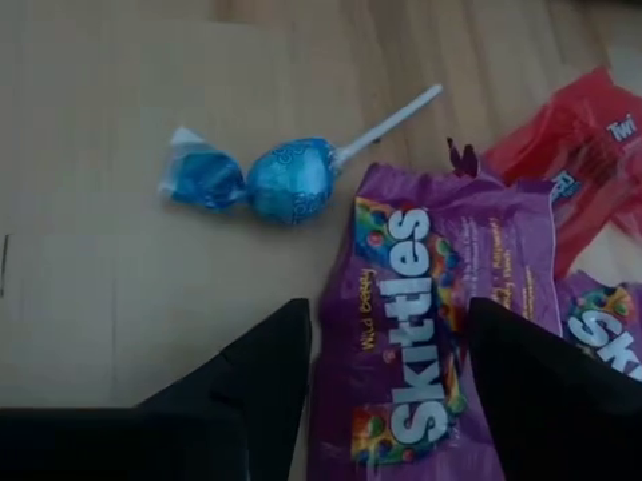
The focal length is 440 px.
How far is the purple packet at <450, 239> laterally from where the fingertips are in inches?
0.7 to the right
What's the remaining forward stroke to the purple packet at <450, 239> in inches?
0.4
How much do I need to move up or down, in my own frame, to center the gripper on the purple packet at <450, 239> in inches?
0.7 up
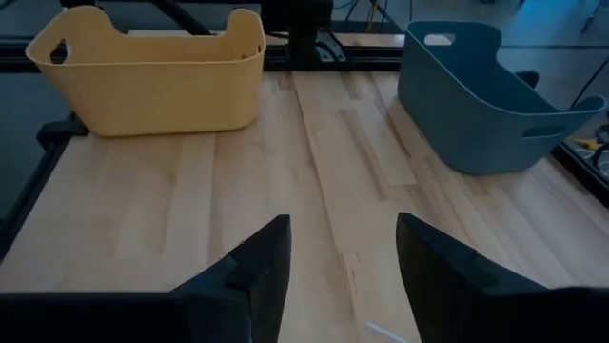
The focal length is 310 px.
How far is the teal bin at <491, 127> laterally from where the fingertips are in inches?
8.3 to the right
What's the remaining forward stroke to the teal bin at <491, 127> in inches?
10.6
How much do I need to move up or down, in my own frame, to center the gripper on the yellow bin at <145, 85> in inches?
0.9 up
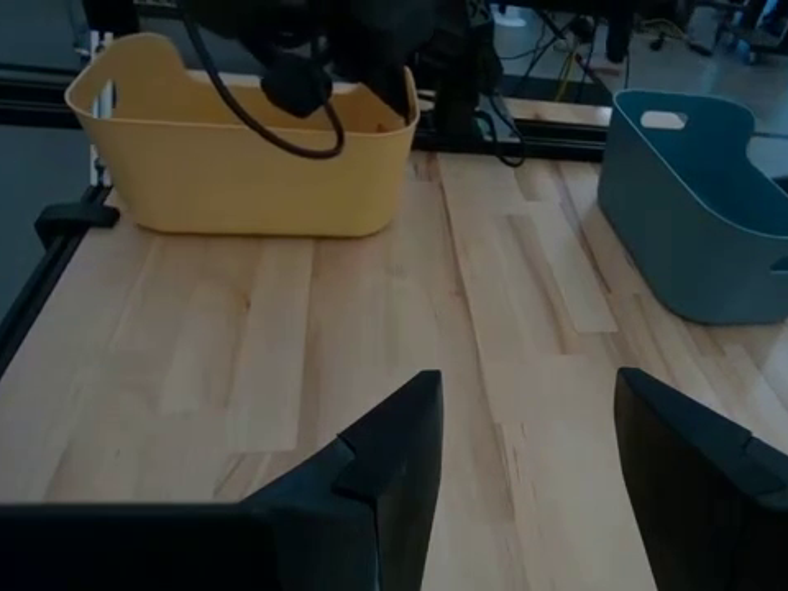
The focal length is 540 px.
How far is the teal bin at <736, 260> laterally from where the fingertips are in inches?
8.3 to the right
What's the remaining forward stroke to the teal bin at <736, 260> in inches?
12.9
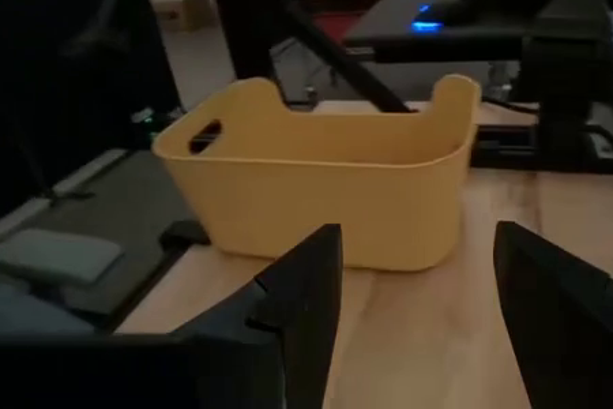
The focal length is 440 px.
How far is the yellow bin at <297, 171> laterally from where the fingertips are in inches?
2.4 to the left
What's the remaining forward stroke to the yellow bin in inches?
8.3
